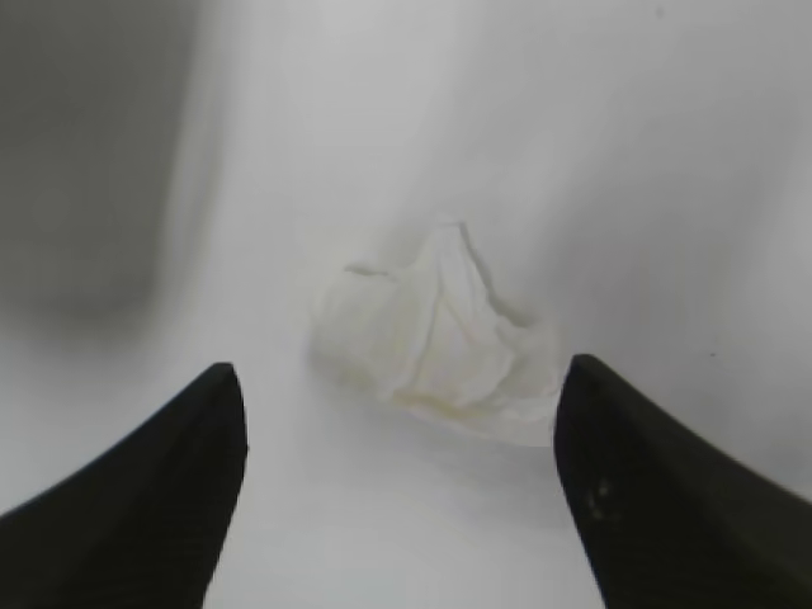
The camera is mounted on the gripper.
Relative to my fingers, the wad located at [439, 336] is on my right.
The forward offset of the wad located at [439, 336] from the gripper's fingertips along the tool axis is 4 centimeters.
